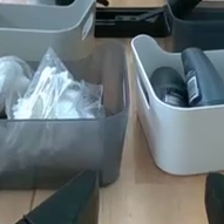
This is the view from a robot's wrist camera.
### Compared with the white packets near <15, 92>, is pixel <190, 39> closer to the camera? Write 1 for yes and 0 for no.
0

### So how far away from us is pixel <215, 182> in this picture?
about 0.098 m

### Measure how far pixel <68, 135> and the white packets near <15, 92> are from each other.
about 0.084 m

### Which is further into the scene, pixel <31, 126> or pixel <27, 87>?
pixel <27, 87>

